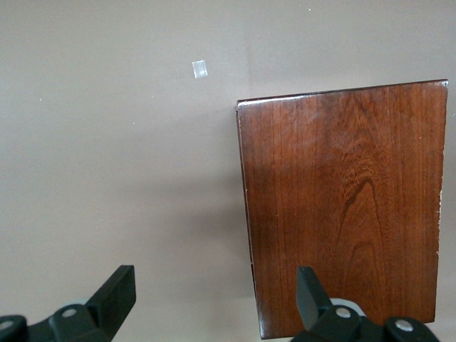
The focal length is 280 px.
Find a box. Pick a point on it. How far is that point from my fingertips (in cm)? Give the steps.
Where the fingertips would meet: at (212, 278), depth ~ 16.4 cm
Box: at (341, 206), depth ~ 36.2 cm
Forward = object depth - fingertip depth = 36.2 - 16.4 = 19.8 cm
Right of the fingertips ~ 15.7 cm
Down from the fingertips ~ -2.0 cm
Straight-line distance = sqrt(forward**2 + right**2 + down**2) = sqrt(19.8**2 + 15.7**2 + (-2.0)**2) = 25.3 cm
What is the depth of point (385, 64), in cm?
52.4
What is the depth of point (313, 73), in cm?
52.7
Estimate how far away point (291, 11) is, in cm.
50.4
